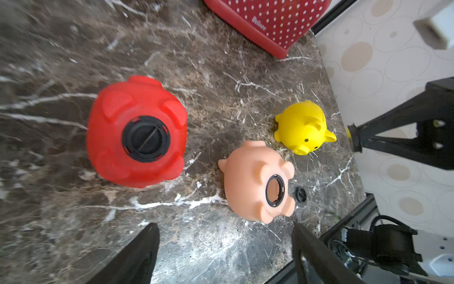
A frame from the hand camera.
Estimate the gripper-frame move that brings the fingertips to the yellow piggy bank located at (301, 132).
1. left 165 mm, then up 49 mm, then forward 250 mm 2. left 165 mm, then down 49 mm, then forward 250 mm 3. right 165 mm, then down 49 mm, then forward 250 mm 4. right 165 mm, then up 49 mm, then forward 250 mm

3

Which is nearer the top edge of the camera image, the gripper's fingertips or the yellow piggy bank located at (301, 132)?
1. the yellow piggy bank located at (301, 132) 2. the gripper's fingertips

1

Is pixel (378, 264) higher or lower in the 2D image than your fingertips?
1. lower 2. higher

1

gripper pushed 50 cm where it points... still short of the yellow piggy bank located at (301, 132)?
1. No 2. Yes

1

